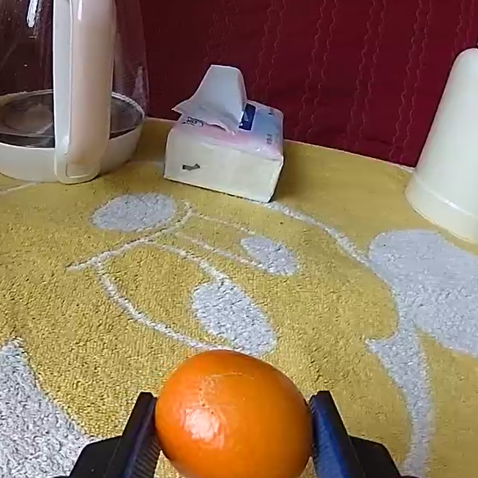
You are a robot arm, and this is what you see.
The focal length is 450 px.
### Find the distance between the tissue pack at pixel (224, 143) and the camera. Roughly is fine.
0.34 metres

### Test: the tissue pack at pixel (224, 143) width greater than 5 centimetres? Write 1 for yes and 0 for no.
1

